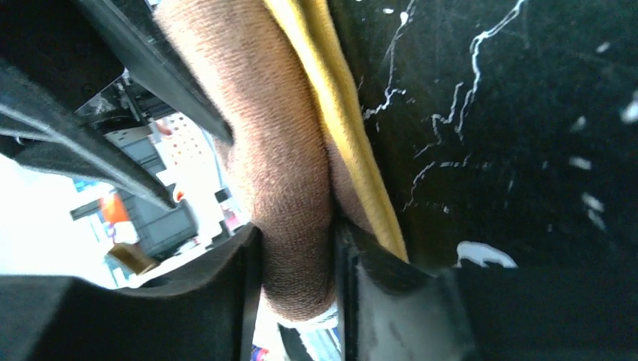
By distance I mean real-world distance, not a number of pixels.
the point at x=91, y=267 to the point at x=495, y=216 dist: 3.198 m.
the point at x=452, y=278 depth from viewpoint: 0.040 m.
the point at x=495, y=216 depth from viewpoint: 0.078 m.
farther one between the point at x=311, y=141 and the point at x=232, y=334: The point at x=311, y=141.
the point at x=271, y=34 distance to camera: 0.099 m.
